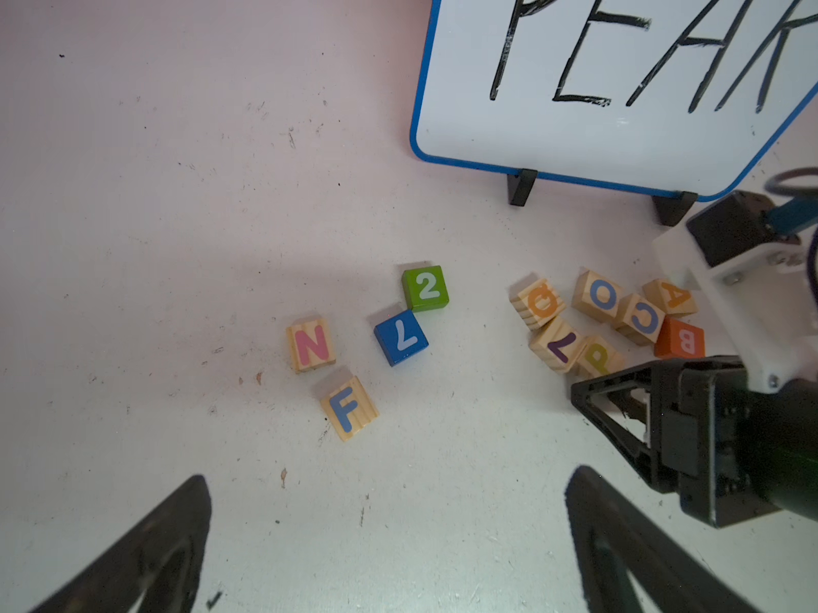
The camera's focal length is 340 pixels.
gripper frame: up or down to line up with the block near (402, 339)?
down

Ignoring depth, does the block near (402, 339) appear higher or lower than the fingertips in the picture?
higher

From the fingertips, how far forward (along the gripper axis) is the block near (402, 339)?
14.6 centimeters

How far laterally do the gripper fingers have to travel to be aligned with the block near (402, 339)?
2.0 centimeters right

